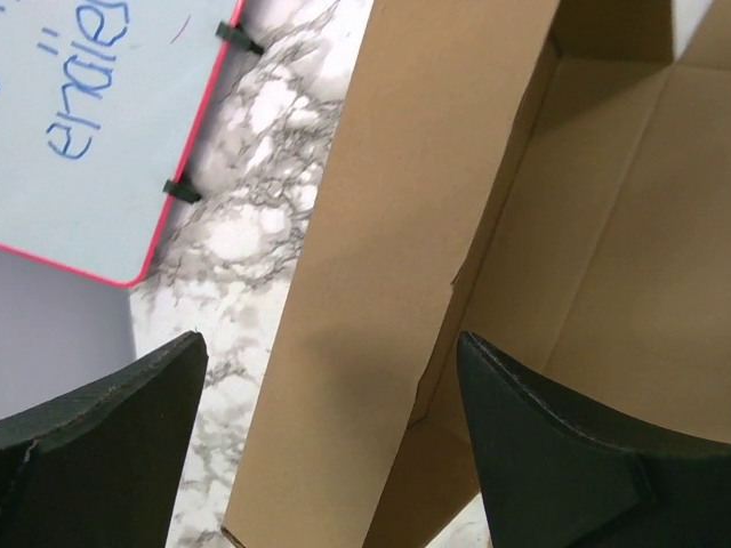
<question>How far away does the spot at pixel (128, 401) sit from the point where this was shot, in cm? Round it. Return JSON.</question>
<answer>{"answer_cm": 9}</answer>
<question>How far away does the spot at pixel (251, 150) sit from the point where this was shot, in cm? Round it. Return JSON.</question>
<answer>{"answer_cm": 45}</answer>
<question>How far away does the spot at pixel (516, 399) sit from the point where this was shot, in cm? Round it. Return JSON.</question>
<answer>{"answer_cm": 10}</answer>
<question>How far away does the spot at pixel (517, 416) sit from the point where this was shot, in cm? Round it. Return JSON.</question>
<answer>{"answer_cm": 10}</answer>
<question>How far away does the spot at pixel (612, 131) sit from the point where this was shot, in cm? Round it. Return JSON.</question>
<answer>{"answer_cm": 28}</answer>
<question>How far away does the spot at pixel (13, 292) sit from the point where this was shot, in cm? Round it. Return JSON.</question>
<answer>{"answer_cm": 53}</answer>
